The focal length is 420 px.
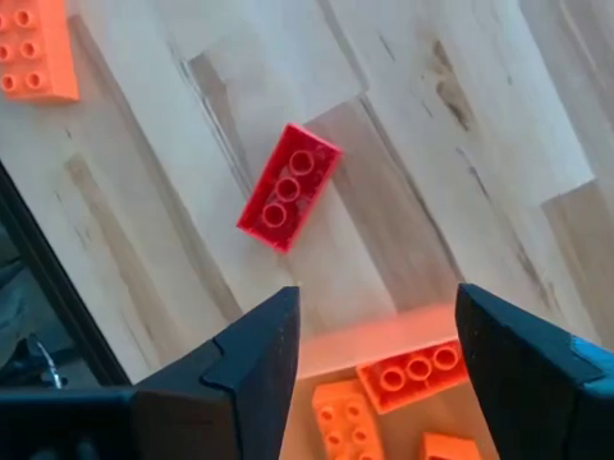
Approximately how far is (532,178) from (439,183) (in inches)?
2.02

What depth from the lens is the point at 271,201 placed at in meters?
0.231

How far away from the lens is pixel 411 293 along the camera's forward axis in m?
0.243

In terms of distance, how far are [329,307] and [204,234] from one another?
89 millimetres

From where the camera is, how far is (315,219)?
246mm

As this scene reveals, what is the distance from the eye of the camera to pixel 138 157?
259 mm

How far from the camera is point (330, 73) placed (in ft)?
0.759

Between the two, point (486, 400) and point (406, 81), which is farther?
point (406, 81)

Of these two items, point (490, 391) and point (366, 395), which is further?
point (366, 395)

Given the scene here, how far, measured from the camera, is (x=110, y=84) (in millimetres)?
255

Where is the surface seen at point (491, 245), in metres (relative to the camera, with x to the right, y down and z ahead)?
(0.106, 0.009, 0.230)

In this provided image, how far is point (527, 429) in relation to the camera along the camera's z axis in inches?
2.77

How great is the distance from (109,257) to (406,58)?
217mm

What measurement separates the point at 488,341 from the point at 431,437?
198 millimetres

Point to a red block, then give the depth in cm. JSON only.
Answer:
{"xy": [291, 188], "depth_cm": 22.8}

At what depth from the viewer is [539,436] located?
0.067 m

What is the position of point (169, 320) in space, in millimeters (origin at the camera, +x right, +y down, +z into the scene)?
(-87, 58, 273)

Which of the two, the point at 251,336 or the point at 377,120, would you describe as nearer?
the point at 251,336
